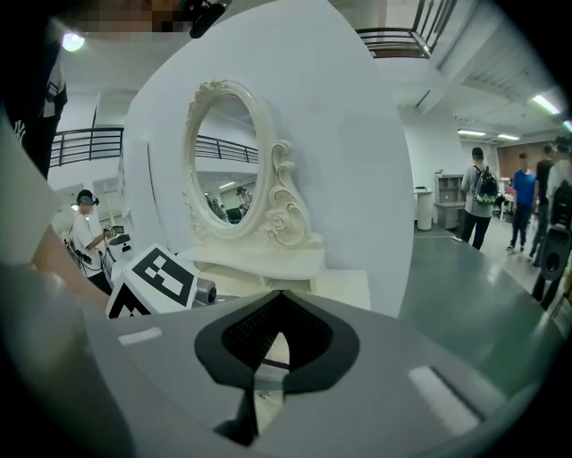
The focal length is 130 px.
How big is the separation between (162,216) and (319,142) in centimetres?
133.9

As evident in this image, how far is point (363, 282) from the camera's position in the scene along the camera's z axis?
0.337 meters

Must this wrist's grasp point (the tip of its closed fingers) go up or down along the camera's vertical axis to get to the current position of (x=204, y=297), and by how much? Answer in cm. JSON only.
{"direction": "down", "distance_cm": 2.2}

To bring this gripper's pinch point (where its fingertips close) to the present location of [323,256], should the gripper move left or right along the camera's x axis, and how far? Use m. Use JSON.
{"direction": "right", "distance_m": 0.118}

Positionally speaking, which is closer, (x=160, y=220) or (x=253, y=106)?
(x=253, y=106)

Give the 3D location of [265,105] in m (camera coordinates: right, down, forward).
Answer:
(-0.059, -0.387, 0.347)

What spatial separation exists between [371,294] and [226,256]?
55.3 centimetres

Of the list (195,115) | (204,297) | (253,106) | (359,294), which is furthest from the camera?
(195,115)

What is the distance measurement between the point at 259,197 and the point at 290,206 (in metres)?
0.105

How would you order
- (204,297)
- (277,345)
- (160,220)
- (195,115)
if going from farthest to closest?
1. (160,220)
2. (195,115)
3. (277,345)
4. (204,297)

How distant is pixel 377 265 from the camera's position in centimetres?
37.8

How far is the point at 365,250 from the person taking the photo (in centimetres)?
38.4

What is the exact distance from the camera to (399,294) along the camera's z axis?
0.365 meters

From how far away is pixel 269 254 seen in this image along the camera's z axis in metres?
0.438

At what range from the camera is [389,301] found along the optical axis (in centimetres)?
38.3

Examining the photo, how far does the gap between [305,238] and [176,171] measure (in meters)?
0.888

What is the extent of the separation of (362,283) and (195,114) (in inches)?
37.07

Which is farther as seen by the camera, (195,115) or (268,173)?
(195,115)

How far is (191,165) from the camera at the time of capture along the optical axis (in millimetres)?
587

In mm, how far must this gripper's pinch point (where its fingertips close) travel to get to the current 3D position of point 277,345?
213

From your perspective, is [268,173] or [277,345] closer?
[277,345]

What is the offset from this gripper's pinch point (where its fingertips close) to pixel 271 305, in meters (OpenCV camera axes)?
(-0.003, 0.006, -0.016)

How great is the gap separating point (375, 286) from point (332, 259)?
186 millimetres

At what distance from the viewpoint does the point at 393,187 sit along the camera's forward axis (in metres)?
0.312

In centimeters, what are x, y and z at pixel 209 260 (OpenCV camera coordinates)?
(-29.0, 13.7, 47.8)

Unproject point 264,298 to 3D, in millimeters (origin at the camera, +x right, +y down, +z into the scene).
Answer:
(-15, 55, 94)

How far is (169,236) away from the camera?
0.972 m
